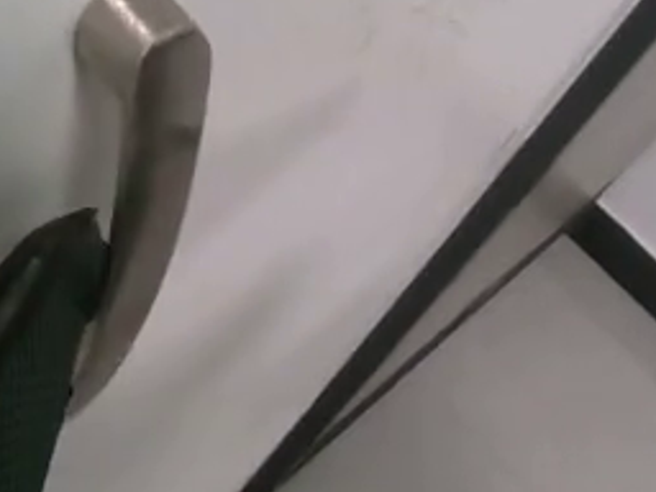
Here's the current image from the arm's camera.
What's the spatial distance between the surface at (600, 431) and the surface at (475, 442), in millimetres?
~251 mm.
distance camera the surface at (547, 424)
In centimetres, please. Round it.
~114 cm.
